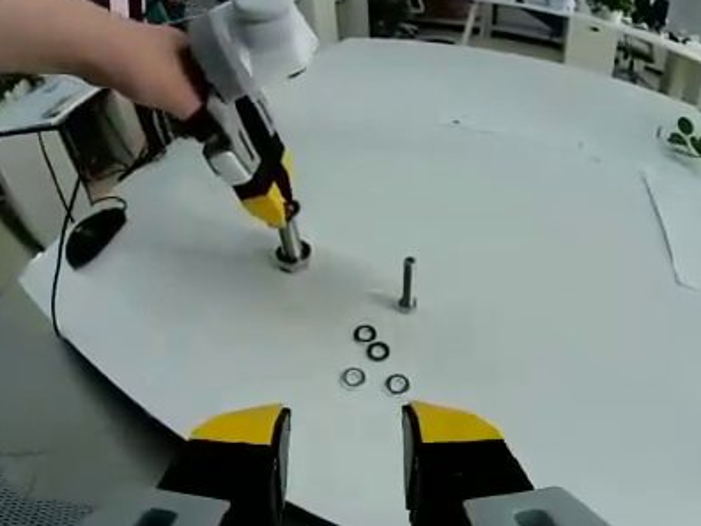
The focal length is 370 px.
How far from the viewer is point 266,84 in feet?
0.711

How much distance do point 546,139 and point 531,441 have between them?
0.490 meters

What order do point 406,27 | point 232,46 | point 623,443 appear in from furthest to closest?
point 406,27, point 623,443, point 232,46

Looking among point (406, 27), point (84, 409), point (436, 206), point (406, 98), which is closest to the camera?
point (84, 409)

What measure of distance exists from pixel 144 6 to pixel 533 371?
2.617 ft

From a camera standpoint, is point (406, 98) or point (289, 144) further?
point (406, 98)

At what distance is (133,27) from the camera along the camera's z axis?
0.181 meters

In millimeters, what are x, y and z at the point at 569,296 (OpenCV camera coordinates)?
(215, 35, 323)

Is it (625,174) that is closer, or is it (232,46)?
(232,46)

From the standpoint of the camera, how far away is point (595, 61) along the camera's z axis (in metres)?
2.025

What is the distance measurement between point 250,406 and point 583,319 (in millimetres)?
305

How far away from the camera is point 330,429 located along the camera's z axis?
260 millimetres

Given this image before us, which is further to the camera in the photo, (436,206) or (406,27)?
(406,27)

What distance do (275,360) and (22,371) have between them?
32.1 centimetres

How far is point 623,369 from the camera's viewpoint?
26.0cm

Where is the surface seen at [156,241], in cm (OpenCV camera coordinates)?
(-24.5, -2.5, 42.9)

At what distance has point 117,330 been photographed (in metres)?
0.334

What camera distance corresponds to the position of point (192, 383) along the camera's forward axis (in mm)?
292

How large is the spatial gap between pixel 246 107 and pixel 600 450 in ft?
1.277

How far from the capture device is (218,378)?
29.6cm

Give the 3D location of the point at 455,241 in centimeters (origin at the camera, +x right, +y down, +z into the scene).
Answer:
(11.2, -2.2, 38.8)

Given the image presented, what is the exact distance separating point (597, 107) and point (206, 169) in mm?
804

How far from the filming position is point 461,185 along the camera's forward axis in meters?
0.458
